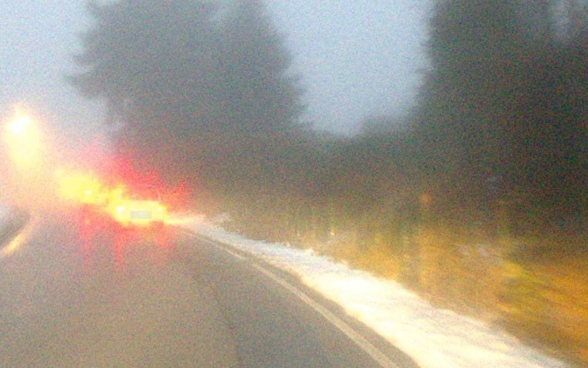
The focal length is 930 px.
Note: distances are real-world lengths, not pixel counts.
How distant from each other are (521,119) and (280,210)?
1583cm

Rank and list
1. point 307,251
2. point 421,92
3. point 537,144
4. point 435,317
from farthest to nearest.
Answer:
point 307,251 > point 421,92 > point 435,317 > point 537,144

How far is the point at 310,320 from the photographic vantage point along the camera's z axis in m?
9.93

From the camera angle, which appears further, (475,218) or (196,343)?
(475,218)

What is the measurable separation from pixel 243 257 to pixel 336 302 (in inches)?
319

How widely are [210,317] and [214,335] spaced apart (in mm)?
959

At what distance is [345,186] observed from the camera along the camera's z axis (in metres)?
22.0

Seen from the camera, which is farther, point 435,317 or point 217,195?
point 217,195

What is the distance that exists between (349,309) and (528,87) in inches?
127

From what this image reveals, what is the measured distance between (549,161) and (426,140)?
5.70 metres

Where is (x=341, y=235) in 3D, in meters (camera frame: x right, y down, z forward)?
(0.93, 0.95, 18.11)

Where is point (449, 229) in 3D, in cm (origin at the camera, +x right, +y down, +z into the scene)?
(187, 52, 1126)

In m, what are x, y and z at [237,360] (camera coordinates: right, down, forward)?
(-0.47, 1.40, 7.71)

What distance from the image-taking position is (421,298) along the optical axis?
1199 cm

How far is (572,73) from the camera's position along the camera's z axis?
8.24 meters

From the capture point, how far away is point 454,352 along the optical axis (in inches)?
311

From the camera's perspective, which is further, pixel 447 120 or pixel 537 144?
pixel 447 120

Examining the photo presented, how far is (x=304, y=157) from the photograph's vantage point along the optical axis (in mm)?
32583

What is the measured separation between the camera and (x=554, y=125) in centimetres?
851

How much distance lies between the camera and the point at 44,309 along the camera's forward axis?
35.5 ft

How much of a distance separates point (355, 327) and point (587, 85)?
3.42m

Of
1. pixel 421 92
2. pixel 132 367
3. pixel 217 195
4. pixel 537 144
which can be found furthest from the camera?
pixel 217 195

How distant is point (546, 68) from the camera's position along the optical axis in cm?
878
